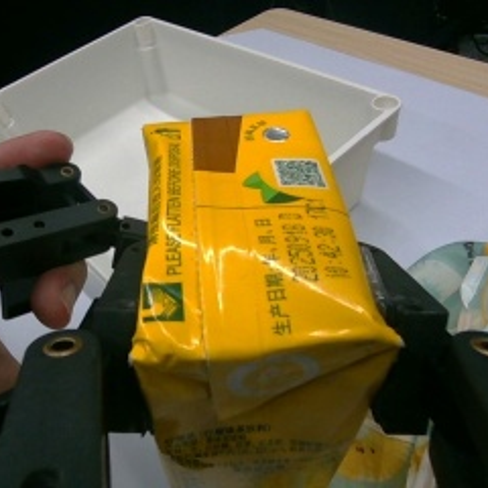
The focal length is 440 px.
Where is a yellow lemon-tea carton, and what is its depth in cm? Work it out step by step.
Position in the image: (265, 342)
Edges: (141, 298), (371, 298)
Size in the image = 371 - 141 = 230 px
Actual size ≈ 3.5 cm
Distance = focal length · actual size / size in the image = 440 · 3.5 / 230 = 6.7 cm
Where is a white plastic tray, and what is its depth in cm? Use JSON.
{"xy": [157, 74], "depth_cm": 47.6}
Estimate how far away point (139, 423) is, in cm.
7.6
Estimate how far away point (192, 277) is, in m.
0.067
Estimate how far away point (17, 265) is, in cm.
13.8
